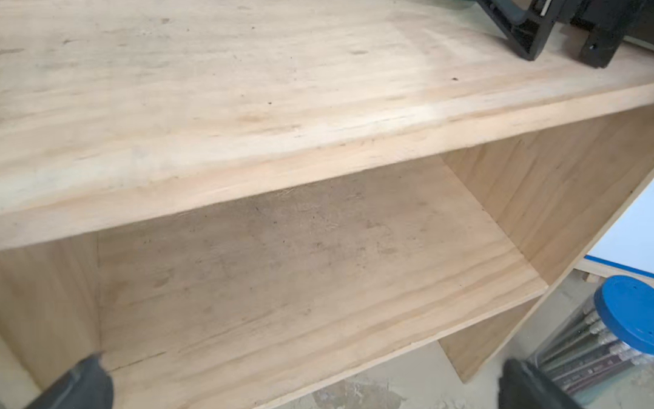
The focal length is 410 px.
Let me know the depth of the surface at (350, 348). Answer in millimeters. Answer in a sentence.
Measured from the camera, the surface at (350, 348) is 328 mm away.
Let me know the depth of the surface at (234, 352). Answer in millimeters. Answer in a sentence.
Measured from the camera, the surface at (234, 352) is 312 mm away.
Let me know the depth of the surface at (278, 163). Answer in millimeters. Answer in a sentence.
Measured from the camera, the surface at (278, 163) is 131 mm away.
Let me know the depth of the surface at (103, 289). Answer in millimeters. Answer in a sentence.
Measured from the camera, the surface at (103, 289) is 322 mm away.
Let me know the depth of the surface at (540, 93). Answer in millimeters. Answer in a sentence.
Measured from the camera, the surface at (540, 93) is 176 mm away.
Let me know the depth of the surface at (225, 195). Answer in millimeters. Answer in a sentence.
Measured from the camera, the surface at (225, 195) is 128 mm away.
